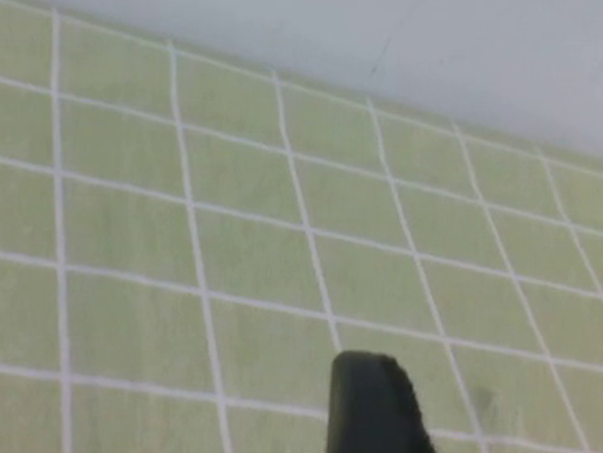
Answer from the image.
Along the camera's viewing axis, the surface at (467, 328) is 37 cm out.
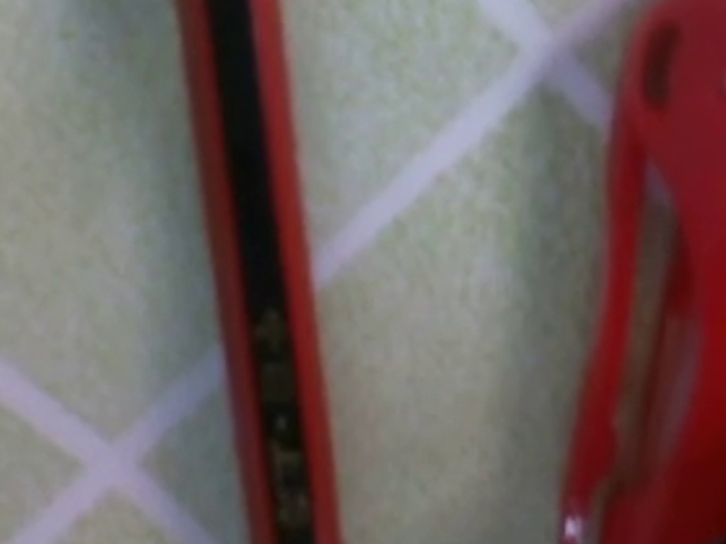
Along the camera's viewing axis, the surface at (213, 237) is 12 cm out.
